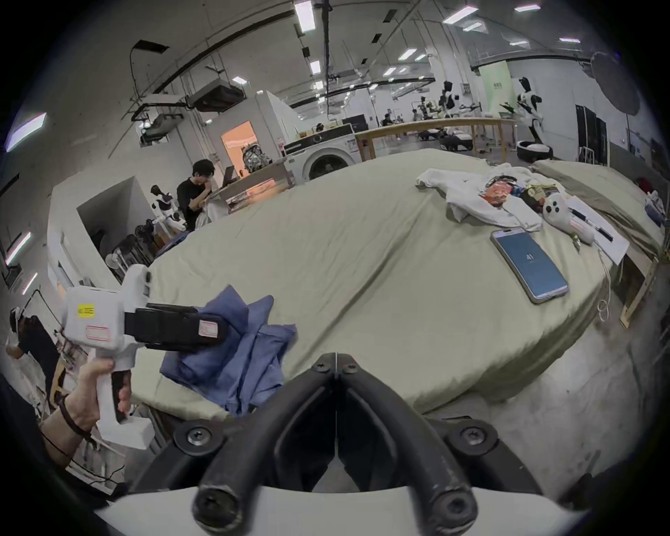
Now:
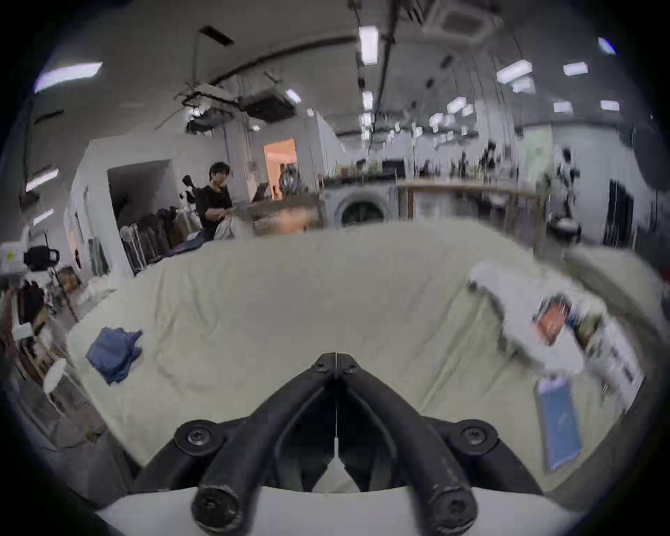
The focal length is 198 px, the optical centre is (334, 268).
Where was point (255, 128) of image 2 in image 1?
[209, 121]
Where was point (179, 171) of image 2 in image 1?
[145, 184]
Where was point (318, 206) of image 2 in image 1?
[286, 173]
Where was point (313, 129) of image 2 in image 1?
[266, 106]
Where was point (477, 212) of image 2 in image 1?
[444, 148]
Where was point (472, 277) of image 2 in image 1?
[420, 179]
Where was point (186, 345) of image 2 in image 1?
[190, 297]
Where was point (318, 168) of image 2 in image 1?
[278, 140]
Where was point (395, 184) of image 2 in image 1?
[353, 133]
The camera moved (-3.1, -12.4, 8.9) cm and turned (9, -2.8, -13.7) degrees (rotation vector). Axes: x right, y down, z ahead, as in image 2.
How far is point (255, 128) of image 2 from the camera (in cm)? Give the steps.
Match in image 1: (209, 121)
Lens distortion: too large to triangulate
Depth by eye ≈ 537.0 cm
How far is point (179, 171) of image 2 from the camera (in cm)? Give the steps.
Match in image 1: (145, 184)
Lens distortion: too large to triangulate
Depth by eye ≈ 373.2 cm
